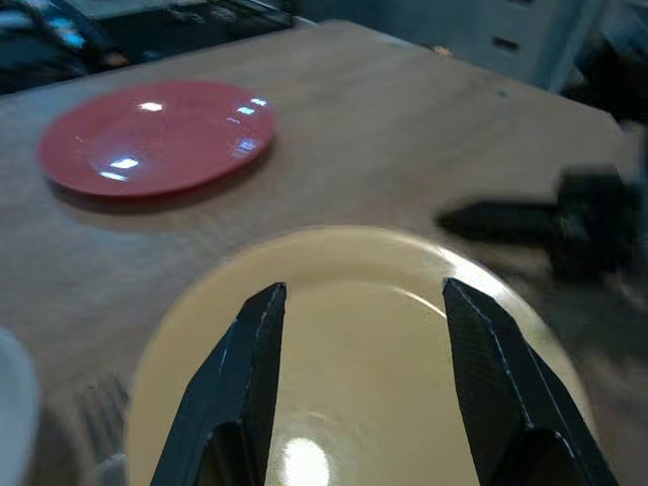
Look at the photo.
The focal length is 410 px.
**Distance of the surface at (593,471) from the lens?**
About 2.4 in from the camera.

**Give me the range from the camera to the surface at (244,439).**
About 2.6 in from the camera.

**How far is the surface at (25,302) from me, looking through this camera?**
Approximately 10.4 in.

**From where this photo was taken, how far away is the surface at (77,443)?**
I'd say 7.9 in.

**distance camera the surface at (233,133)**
15.9 in or so.

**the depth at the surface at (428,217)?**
Roughly 12.8 in.

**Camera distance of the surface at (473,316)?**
The camera is 3.5 in from the surface at (473,316).

